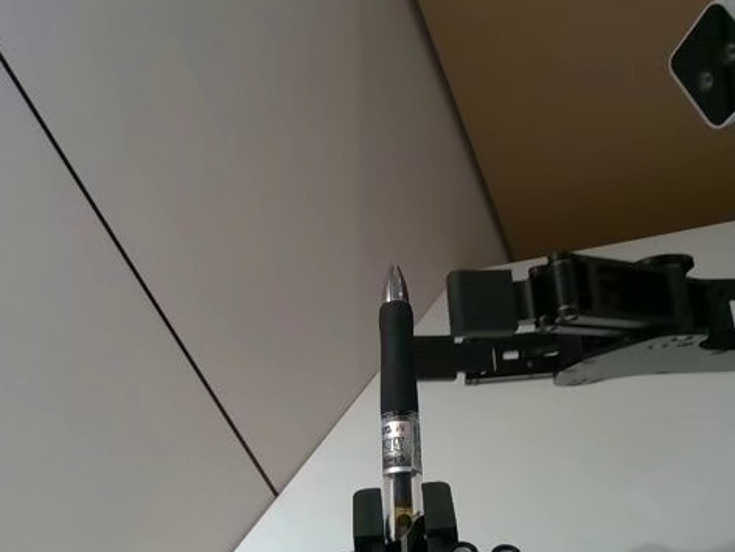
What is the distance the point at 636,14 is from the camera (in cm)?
67.6

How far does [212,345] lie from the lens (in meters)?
0.533

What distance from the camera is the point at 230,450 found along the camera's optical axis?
1.741 feet

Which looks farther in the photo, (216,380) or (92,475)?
(216,380)

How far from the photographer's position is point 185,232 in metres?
0.529

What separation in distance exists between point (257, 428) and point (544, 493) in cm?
26.3

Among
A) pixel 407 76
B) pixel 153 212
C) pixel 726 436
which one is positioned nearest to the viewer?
pixel 726 436

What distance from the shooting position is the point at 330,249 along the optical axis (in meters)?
0.668

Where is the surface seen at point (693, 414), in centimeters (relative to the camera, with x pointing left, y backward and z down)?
(-23.5, -43.0, 10.0)

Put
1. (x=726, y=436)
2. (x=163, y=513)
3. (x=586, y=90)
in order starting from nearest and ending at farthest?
(x=726, y=436)
(x=163, y=513)
(x=586, y=90)

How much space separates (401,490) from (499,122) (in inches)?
28.88

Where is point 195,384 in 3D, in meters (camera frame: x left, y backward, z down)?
(0.145, -0.513, 0.092)

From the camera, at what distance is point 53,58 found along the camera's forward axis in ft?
1.509

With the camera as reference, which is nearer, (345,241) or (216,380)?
(216,380)

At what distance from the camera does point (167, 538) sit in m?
0.472

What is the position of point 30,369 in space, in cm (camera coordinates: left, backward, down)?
(22.9, -41.5, 6.4)

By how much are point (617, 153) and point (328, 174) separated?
0.368 metres

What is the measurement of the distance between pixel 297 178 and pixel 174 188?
150mm

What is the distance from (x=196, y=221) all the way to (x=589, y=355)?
1.341 ft

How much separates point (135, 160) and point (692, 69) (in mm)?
403

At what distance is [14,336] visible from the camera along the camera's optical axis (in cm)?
41.1

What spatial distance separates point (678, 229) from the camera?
76.9 centimetres

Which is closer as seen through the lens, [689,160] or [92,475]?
[92,475]
